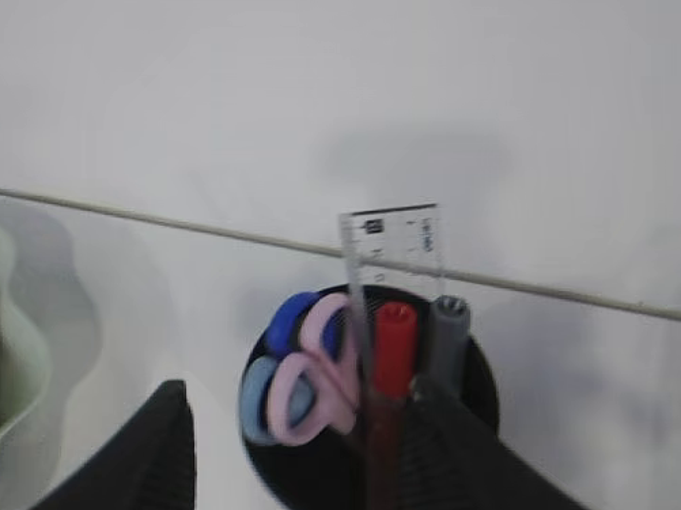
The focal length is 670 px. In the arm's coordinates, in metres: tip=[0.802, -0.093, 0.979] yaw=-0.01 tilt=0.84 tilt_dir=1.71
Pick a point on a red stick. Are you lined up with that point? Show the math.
Red stick: at (393, 339)
Going straight down, the gripper lands at: (346, 467)
Gap right in the picture ≈ 0.020 m
Gap up in the picture ≈ 0.033 m
Picture right, in the arm's axes = (cos(yaw), sin(yaw)) = (cos(-0.01), sin(-0.01)) = (1.000, -0.010)
Picture up, in the arm's axes = (-sin(yaw), cos(yaw)) = (0.010, 1.000)
Move = gap right × picture right + gap up × picture up = 0.020 × (1.000, -0.010) + 0.033 × (0.010, 1.000) = (0.020, 0.033) m
Target = tip + move = (0.802, -0.093) + (0.020, 0.033) = (0.822, -0.060) m
Distance to move = √(0.020² + 0.033²) = 0.039 m
Lined up (within 0.02 m)? 0.039 ≥ 0.02, so no
